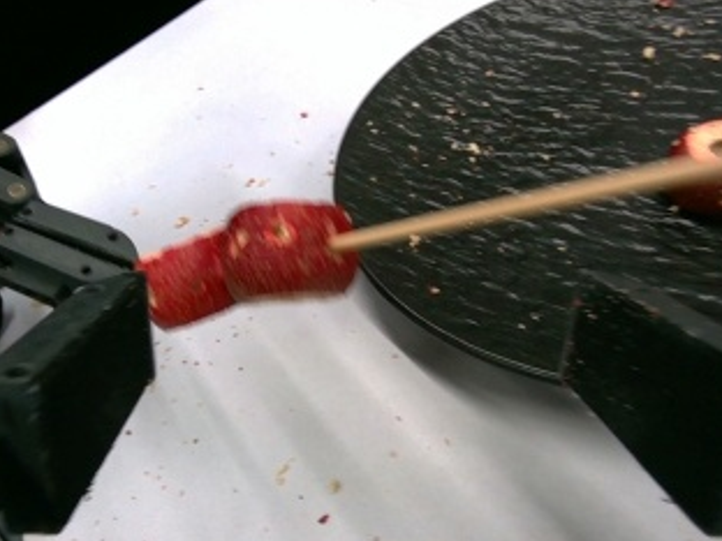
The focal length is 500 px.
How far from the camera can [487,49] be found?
0.239 metres

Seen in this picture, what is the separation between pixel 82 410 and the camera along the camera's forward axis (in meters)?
0.067

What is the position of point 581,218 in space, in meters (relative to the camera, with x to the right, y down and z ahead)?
(0.074, -0.018, 0.176)

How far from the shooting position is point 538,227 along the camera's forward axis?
17.9 cm

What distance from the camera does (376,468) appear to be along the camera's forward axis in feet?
0.505

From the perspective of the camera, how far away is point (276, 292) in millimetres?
106

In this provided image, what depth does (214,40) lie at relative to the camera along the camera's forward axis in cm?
39.2

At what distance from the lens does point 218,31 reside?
1.308 feet

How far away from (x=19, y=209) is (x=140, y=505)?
0.107 metres

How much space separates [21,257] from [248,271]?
0.243 ft

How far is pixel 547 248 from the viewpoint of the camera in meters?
0.171

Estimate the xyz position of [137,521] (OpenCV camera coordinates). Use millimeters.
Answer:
(-76, 86, 164)

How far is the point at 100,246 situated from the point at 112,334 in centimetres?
7.3

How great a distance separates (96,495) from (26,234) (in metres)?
0.101

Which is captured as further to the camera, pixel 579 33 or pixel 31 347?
pixel 579 33

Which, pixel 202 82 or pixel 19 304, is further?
pixel 202 82

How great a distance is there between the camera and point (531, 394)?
0.509 feet

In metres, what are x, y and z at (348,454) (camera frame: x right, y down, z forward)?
(-0.004, 0.058, 0.159)

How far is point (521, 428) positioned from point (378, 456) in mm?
43

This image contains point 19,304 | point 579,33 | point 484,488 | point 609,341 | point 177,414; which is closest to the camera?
point 609,341

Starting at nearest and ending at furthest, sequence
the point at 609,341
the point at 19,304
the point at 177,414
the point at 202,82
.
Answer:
the point at 609,341 → the point at 177,414 → the point at 19,304 → the point at 202,82
